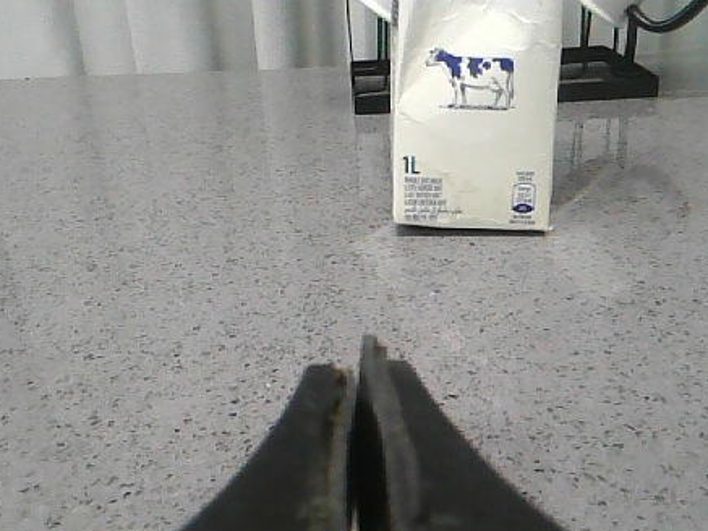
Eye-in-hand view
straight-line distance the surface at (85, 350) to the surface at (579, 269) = 0.205 metres.
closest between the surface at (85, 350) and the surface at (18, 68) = The surface at (85, 350).
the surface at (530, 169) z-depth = 0.359 metres.
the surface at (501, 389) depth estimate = 0.267 metres.
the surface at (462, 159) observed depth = 0.361 metres.
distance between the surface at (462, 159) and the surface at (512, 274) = 0.058 metres.
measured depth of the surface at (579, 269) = 0.343 metres.
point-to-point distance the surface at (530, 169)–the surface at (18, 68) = 0.601 metres.
